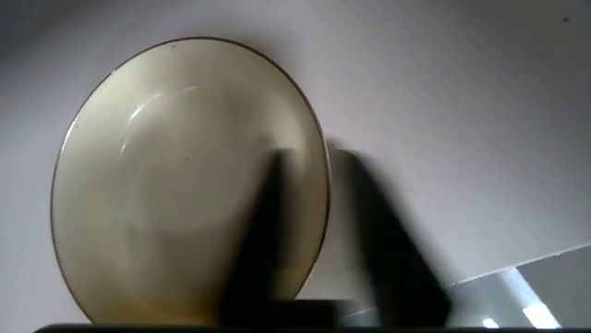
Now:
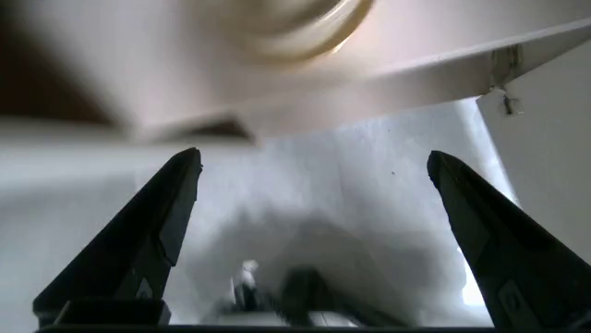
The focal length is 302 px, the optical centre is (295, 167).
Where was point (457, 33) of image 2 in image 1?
[470, 228]
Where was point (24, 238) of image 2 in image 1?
out of view
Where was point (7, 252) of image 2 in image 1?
out of view
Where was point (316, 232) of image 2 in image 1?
out of view
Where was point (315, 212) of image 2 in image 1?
out of view
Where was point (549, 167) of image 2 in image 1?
out of view
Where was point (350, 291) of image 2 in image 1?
out of view
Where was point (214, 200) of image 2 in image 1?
out of view
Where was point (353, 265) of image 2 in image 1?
out of view
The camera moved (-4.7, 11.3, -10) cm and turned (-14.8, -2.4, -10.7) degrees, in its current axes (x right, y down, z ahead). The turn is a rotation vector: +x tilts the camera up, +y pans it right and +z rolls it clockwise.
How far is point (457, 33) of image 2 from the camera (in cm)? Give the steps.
In image 1: (470, 228)
Lens distortion: small
Without the rotation = (470, 228) rotated by (14.8, 2.4, 10.7) degrees = (474, 182)
Disparity in y = 182 − 33 = 149 px
Pixels from centre = 182 − 167 = 15 px
Depth = (focal length × move down − pixels from centre × move ahead) / disparity = (302 × 11.3 − 15 × (-10)) / 149 = (3412.6 − (-150)) / 149 = 3562.6 / 149 = 23.9 cm
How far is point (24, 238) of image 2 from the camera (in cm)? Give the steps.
In image 1: out of view, so can't triangulate
Estimated depth ≈ 54.0 cm
